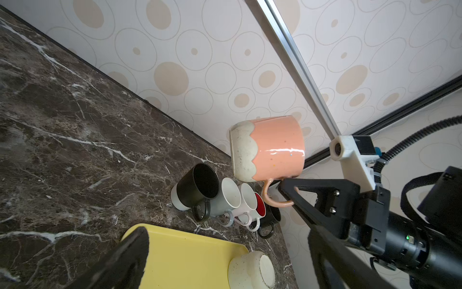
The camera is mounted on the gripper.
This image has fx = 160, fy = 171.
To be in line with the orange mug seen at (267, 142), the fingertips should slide 5.1 cm right.
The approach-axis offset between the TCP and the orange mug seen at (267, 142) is 12.3 cm.
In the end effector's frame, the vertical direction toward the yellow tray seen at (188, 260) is down.
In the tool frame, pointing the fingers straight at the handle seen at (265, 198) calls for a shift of 5.2 cm right and 7.2 cm down.
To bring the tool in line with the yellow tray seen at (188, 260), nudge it left.
